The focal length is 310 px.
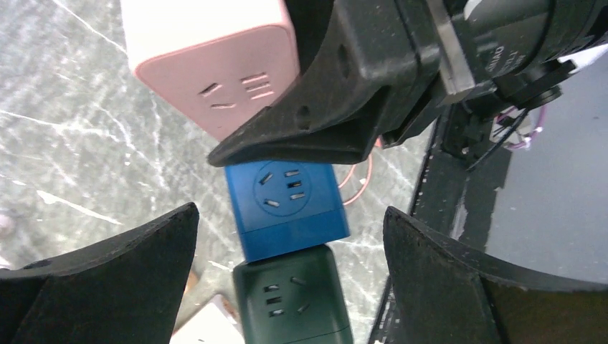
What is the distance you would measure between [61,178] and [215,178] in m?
0.18

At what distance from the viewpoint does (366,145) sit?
0.13 metres

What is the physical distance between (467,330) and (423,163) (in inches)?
16.42

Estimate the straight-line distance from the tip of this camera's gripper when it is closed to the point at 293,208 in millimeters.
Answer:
14

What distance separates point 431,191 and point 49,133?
50.2 centimetres

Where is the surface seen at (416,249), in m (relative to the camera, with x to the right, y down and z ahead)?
(0.038, 0.025, 0.103)

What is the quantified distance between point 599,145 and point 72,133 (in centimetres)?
79.2

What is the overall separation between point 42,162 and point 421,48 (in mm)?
451

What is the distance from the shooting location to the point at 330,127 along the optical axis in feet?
0.44

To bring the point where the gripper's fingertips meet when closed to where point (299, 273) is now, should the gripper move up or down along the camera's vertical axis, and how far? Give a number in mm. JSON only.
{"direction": "down", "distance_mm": 34}

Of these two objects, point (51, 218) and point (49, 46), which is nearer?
point (51, 218)

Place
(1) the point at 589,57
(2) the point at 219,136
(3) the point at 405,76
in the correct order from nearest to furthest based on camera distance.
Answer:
(3) the point at 405,76, (2) the point at 219,136, (1) the point at 589,57

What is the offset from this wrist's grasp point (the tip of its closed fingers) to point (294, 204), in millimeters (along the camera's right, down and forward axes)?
(1, -1, 14)

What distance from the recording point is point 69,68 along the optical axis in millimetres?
396

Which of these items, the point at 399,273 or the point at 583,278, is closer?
the point at 399,273

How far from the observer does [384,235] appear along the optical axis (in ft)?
0.47

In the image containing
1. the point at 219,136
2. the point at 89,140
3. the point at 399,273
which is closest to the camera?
the point at 399,273

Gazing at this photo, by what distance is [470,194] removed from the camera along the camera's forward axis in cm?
44.8

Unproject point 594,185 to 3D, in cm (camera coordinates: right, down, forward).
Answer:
(46.7, 1.8, 49.1)

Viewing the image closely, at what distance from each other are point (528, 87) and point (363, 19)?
1.294ft

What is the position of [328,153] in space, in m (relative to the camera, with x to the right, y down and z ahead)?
(0.012, -0.010, 0.151)

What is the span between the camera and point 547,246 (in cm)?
45.1

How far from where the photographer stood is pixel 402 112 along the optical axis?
0.306ft

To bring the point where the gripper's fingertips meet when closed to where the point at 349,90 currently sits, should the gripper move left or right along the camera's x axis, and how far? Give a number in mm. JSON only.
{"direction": "right", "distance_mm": 17}

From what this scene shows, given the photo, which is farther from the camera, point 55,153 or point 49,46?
point 49,46

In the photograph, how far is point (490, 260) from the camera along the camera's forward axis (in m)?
0.08

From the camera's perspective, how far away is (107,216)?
363mm
